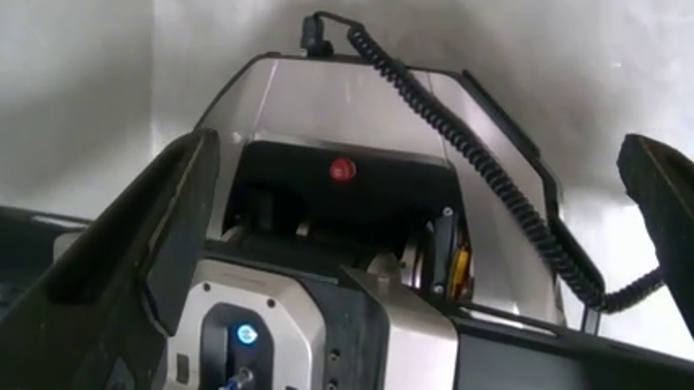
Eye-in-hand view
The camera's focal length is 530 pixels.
**Question:** How far back from the lens is the spot at pixel (72, 60)? Answer in m.
**Answer:** It's 0.856 m away.

**Question:** What's the spatial distance between the spot at pixel (72, 60) and the spot at pixel (410, 46)? Answer in m.
**Answer:** About 0.538 m apart.

**Question:** depth of the spot at pixel (491, 0)
Answer in m.
**Answer:** Maybe 0.780 m.

